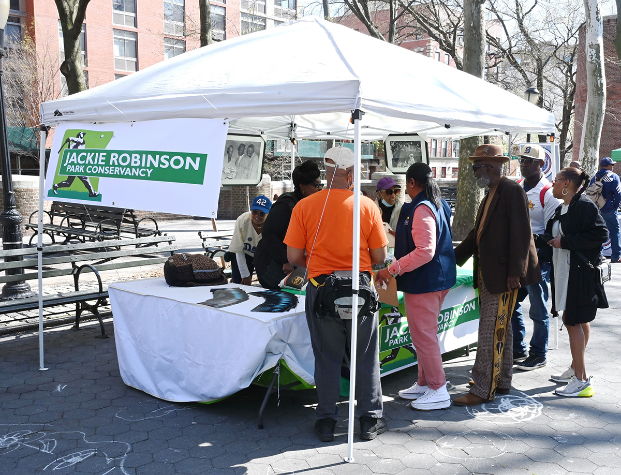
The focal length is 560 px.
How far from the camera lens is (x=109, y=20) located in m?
35.0

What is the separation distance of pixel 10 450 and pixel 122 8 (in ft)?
124

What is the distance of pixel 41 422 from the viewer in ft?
13.2

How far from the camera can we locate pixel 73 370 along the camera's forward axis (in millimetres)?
5082

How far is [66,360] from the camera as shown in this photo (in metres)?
5.36

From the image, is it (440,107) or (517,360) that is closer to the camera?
(440,107)

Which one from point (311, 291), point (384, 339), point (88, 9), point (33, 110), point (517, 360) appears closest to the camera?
point (311, 291)

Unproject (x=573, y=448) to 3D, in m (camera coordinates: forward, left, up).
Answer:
(3.69, -1.74, -1.40)

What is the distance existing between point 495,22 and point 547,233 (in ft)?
82.7

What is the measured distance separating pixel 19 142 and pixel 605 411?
2796 centimetres

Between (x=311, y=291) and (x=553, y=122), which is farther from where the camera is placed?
(x=553, y=122)

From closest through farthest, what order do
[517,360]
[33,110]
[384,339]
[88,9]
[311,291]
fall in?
[311,291] < [384,339] < [517,360] < [33,110] < [88,9]

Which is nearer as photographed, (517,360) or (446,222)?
(446,222)

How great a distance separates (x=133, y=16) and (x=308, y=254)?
37.5m

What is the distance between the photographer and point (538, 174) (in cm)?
528

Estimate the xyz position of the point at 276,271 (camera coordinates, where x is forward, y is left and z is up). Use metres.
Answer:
(4.91, 0.30, -0.30)

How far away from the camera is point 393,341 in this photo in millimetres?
4562

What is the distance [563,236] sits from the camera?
15.1 ft

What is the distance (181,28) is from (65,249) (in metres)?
33.9

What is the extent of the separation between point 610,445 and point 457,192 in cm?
918

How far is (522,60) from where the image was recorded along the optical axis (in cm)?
2495

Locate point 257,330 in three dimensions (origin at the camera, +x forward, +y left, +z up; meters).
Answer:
(3.87, 0.36, -0.65)

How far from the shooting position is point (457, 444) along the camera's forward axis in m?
3.74
